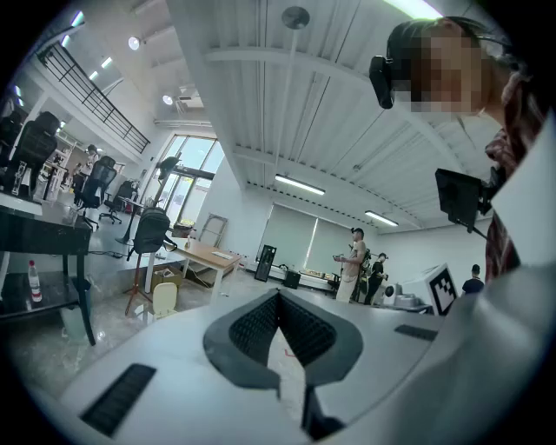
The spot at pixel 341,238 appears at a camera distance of 4.727 meters.
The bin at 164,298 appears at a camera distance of 0.680 meters.
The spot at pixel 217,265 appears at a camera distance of 1.261 meters.
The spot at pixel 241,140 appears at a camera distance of 2.391 meters.
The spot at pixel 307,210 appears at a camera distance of 4.629 meters.
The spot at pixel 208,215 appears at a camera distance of 4.292 meters.
